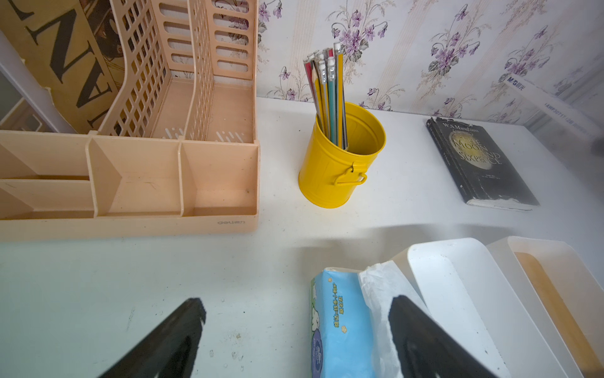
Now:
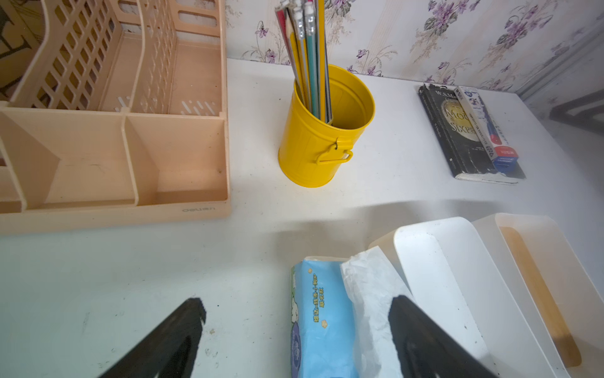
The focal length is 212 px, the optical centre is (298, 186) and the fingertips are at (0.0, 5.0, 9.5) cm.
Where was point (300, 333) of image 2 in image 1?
[321, 338]
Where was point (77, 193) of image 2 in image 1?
[134, 205]
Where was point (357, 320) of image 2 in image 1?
[374, 326]
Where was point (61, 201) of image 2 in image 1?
[122, 211]
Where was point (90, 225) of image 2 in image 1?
[140, 233]
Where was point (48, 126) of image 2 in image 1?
[123, 149]
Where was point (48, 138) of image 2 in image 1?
[119, 160]
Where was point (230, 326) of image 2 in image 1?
[254, 332]
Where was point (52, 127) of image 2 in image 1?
[125, 151]
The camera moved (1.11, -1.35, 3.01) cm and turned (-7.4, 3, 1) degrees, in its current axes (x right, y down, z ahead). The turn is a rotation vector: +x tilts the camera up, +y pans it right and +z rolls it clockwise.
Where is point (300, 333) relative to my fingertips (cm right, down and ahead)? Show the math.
Match in image 1: (321, 338)
Lens distortion: small
With the camera's turn undone = (321, 338) rotated by (7.4, -3, -1) degrees = (311, 299)
Shift in y = 299 - 333 = -34 px
Pixels from centre = 299 - 186 = 113 px
Depth = (focal length × move down - pixels from centre × move ahead) / shift = (212 × (-1.35) - 113 × 3.01) / (-34) = (-286.2 - 340.13) / (-34) = -626.33 / (-34) = 18.4 cm
Right of the camera ≈ 0.2 cm
Down from the camera ≈ 12.0 cm
Offset = (right, down, depth) - fingertips = (0.2, 12.0, 18.4) - (0.0, 5.0, 9.5) = (0.2, 7.0, 8.9) cm
Between the fingers? no
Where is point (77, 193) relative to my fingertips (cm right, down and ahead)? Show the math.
Match in image 1: (134, 205)
Lens distortion: small
With the camera's turn undone = (134, 205) rotated by (7.4, -3, -1) degrees = (116, 181)
Shift in x = 116 - 77 = 39 px
Pixels from centre = 116 - 298 = -182 px
Depth = (focal length × move right - pixels from centre × move ahead) / shift = (212 × 1.11 - (-182) × 3.01) / 39 = (235.32 - (-547.82)) / 39 = 783.14 / 39 = 20.1 cm
Right of the camera = (x - centre x) × depth / focal length = (77 - 298) × 20.1 / 212 = -21.0 cm
Down from the camera = (y - centre y) × depth / focal length = (193 - 186) × 20.1 / 212 = 0.7 cm
Offset = (right, down, depth) - fingertips = (-21.0, 0.7, 20.1) - (0.0, 5.0, 9.5) = (-21.0, -4.3, 10.6) cm
Between the fingers? no
